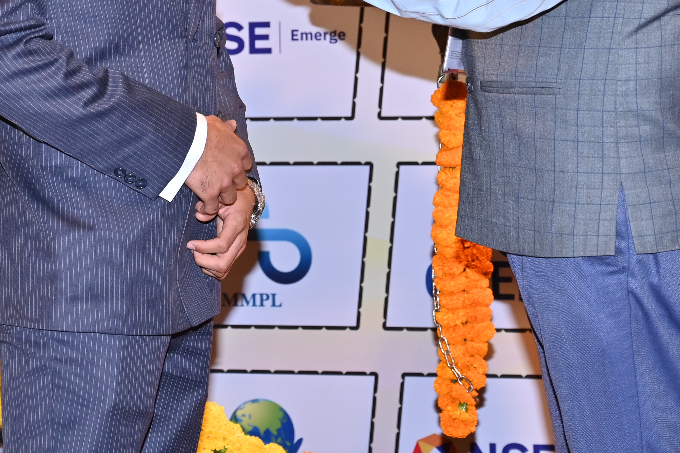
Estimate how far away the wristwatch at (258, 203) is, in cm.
297.0
